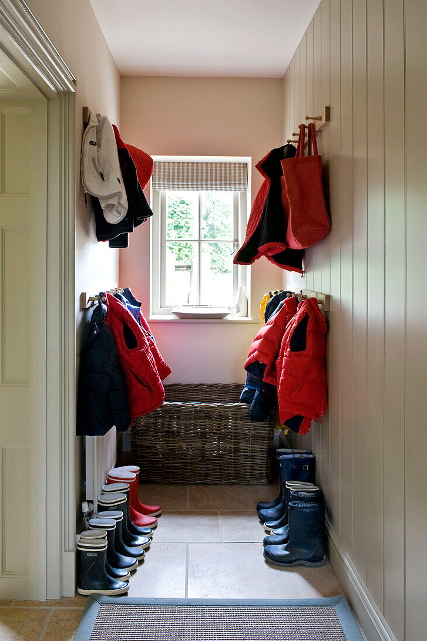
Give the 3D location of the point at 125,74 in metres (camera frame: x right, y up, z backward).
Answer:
(-0.58, 1.61, -3.59)

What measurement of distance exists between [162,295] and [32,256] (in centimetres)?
185

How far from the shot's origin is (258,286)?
3713 millimetres

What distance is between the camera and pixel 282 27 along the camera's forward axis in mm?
2890

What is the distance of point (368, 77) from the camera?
72.2 inches

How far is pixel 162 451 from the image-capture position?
3.23m

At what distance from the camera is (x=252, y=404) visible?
307 cm

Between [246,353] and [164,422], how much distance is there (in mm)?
834

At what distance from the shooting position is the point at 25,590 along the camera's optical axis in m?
2.11

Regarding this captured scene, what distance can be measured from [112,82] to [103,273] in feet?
3.91

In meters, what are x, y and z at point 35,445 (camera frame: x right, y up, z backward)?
(-0.68, -0.48, -2.11)

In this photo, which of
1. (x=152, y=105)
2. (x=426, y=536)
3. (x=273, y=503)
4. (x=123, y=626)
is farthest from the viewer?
(x=152, y=105)

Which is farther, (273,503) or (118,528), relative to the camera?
(273,503)

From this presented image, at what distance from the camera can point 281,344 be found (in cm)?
270

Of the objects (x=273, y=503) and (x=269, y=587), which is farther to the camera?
(x=273, y=503)

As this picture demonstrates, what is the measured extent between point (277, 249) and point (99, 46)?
1.41 metres

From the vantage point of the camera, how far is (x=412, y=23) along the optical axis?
145cm

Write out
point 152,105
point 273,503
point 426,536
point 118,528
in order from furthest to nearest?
point 152,105 > point 273,503 > point 118,528 > point 426,536

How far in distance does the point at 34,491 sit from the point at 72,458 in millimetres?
187

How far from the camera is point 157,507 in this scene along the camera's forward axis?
2.86 metres

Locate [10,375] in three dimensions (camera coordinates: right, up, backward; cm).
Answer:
(-78, -21, -211)

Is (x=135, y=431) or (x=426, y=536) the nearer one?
(x=426, y=536)

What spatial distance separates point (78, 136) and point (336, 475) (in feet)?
5.85
